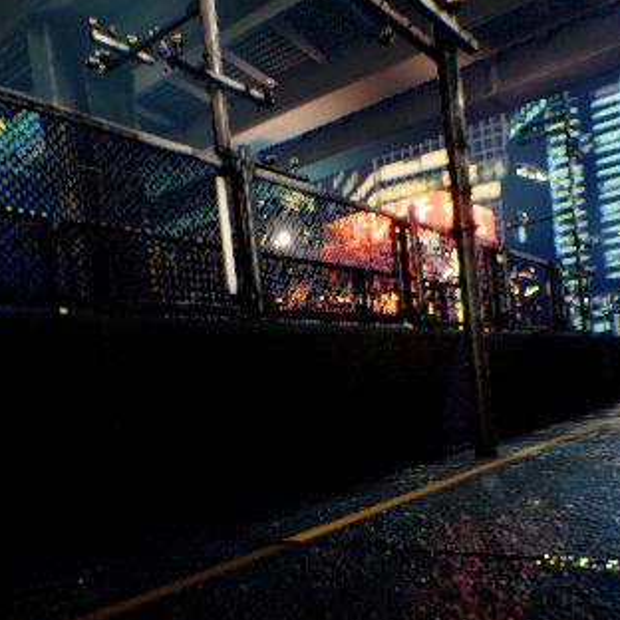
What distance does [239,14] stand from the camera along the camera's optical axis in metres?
22.8

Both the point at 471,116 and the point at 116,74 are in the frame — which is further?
the point at 471,116

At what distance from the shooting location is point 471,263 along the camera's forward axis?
629 centimetres

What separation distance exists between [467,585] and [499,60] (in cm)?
2947

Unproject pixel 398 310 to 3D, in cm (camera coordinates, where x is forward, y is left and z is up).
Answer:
(690, -96, -8)

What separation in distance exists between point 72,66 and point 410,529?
2366 centimetres

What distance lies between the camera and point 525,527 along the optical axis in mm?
3011

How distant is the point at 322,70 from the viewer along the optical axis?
1081 inches

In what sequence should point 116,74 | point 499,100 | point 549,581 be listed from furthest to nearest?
point 499,100 > point 116,74 > point 549,581

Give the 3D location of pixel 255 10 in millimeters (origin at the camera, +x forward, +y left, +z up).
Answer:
(22732, 1684, 9214)

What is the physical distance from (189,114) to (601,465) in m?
29.4

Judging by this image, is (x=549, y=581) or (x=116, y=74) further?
(x=116, y=74)

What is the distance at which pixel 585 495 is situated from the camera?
363 cm

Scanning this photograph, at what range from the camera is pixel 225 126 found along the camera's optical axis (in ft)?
29.3

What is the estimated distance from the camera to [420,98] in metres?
30.9

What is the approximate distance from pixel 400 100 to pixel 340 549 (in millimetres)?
30647

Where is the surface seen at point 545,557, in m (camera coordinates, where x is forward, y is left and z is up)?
(2.66, -1.06, -1.12)

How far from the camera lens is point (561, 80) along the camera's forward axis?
27922 millimetres

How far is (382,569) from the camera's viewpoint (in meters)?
2.56

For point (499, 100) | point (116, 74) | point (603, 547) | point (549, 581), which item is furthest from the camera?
point (499, 100)

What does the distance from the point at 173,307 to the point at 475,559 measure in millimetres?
2688

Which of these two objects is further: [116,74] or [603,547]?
[116,74]

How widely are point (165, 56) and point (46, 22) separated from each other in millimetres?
17501
